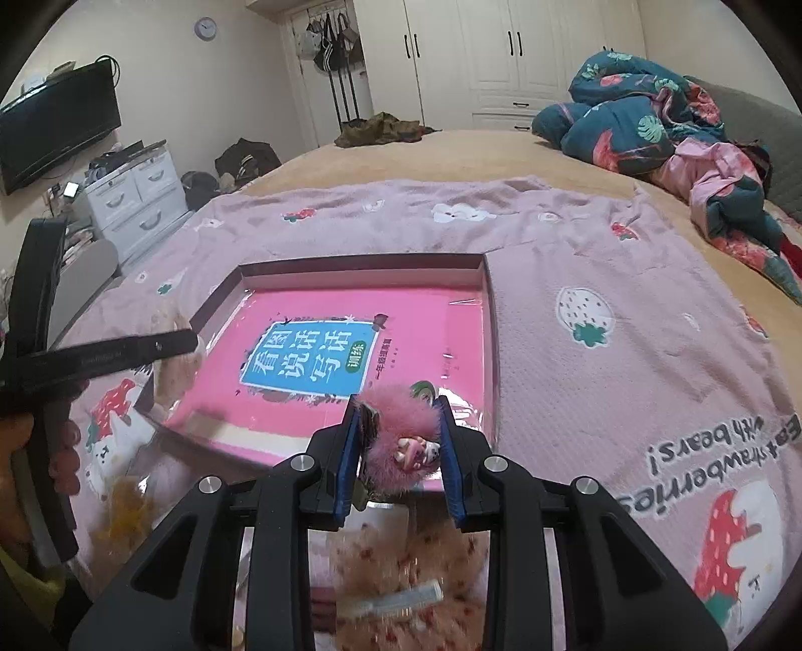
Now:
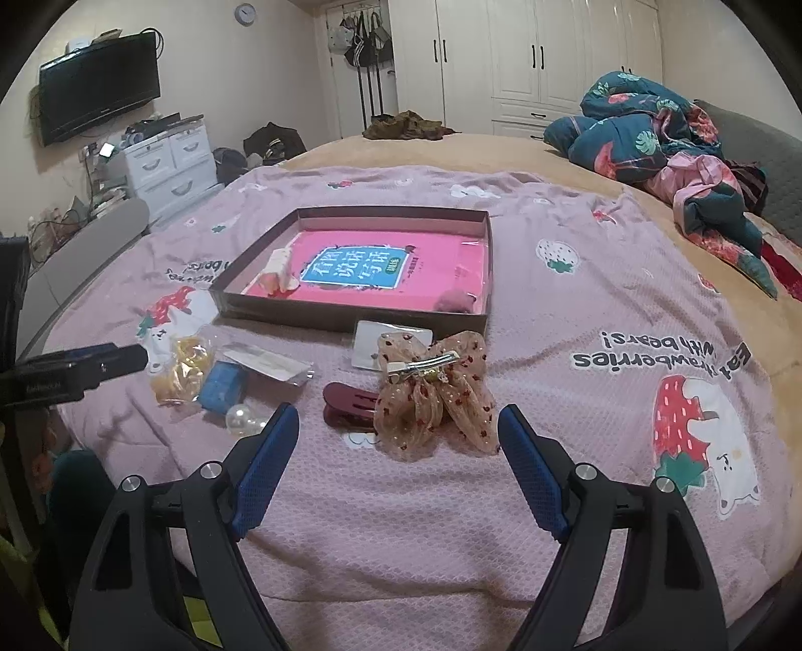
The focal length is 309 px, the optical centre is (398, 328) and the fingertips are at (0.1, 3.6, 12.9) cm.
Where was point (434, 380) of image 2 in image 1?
[404, 622]
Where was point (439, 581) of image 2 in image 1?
out of view
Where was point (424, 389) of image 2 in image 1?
[391, 635]
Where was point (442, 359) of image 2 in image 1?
[417, 596]
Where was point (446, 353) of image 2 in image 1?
[422, 584]
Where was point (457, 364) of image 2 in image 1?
[439, 604]
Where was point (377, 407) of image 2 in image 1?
[335, 637]
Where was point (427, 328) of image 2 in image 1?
[402, 503]
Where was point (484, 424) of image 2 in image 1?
out of view
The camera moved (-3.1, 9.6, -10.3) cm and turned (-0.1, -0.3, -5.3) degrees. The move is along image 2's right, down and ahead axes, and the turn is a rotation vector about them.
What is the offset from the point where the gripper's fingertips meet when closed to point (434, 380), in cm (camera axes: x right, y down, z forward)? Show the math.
Match in image 1: (404, 622)
Lens distortion: too large to triangulate
Estimated depth: about 19.0 cm
Right of the camera = (x - centre x) * depth / focal length = (434 - 398) * 19.0 / 309 = 2.2 cm
Down from the camera = (y - centre y) * depth / focal length = (380 - 328) * 19.0 / 309 = 3.2 cm
From the fingertips = (right, down, depth) - fingertips = (2.2, 3.2, 19.0) - (0.1, 3.6, 12.9) = (2.1, -0.4, 6.1) cm
Between the fingers? no
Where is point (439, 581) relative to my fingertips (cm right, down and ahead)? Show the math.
Match in image 1: out of view, so can't triangulate
Estimated depth: about 12.0 cm
Right of the camera: about 2.2 cm
Down from the camera: about 13.3 cm
From the fingertips = (right, down, depth) - fingertips = (2.2, 13.3, 12.0) - (0.1, 3.6, 12.9) = (2.1, 9.7, -0.9) cm
Between the fingers? no
